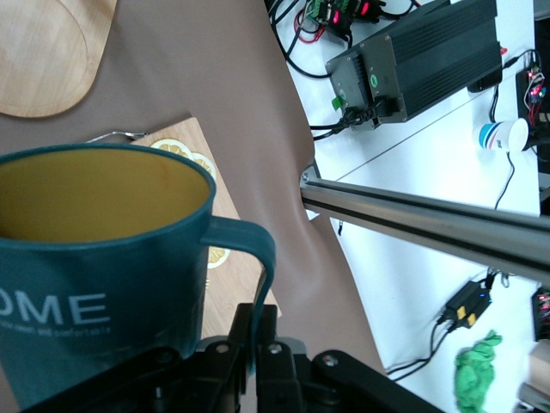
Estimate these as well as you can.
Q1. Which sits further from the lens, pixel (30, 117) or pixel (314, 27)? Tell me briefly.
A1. Pixel (314, 27) is further.

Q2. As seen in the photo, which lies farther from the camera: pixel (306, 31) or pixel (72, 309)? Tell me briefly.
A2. The farther one is pixel (306, 31).

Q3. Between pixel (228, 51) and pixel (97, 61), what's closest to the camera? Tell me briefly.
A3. Should be pixel (97, 61).

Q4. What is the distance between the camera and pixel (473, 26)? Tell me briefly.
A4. Depth: 49.5 cm.

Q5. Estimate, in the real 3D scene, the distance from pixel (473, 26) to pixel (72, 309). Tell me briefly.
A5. It's about 61.4 cm.

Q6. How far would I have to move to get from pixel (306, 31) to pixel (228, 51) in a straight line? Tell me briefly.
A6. Approximately 12.9 cm.

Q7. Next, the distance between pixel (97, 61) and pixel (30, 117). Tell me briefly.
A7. Around 9.0 cm, point to point.

